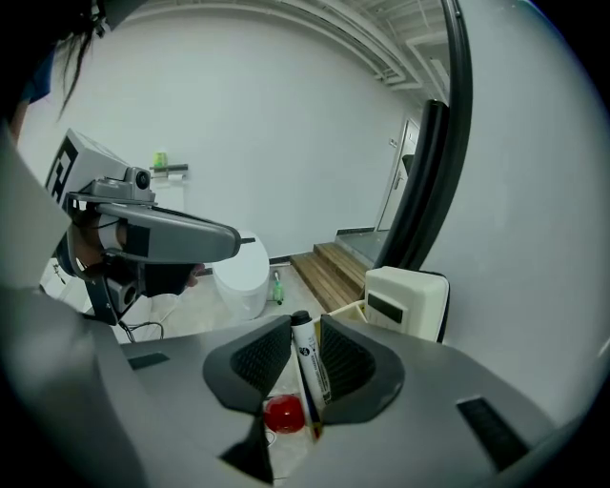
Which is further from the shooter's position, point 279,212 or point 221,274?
point 279,212

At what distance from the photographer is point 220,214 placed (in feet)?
3.759

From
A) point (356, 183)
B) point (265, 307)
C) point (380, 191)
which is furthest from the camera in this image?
point (380, 191)

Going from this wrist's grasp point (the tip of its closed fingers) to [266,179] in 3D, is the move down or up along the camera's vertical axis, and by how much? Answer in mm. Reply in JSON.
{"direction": "up", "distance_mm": 622}

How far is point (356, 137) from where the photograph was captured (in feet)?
4.558

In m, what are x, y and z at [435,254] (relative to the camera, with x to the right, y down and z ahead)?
(0.112, 0.010, 0.100)

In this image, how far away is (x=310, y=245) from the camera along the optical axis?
6.082 ft

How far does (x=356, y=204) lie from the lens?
190.8 cm

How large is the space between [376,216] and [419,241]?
2481 millimetres

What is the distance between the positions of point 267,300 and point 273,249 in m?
0.579

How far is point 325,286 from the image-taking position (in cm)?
140.2

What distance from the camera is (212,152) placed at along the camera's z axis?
87.6cm

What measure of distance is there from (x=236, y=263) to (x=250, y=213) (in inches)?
21.37

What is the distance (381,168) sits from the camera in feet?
5.923

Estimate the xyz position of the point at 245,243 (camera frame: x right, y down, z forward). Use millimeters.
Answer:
(-494, -3, 1139)

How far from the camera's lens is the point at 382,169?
1825 mm

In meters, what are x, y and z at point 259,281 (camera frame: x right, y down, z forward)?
(-0.282, 0.233, 0.853)

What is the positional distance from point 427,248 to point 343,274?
57.13 inches

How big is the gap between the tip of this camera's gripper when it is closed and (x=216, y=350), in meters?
0.066

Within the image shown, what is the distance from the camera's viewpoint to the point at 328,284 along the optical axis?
1.427 meters

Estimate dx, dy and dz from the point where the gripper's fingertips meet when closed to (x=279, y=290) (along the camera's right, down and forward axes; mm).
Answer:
(-214, 347, 1094)

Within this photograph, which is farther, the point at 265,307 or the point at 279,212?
the point at 279,212

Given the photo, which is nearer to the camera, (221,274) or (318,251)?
(221,274)

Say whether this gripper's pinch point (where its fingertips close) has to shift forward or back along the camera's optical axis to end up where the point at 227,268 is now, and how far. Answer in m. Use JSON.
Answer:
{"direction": "forward", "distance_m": 0.774}

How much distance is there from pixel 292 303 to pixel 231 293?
0.638m

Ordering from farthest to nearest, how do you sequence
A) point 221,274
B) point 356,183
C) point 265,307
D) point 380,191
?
1. point 380,191
2. point 356,183
3. point 265,307
4. point 221,274

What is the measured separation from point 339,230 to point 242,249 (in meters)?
1.357
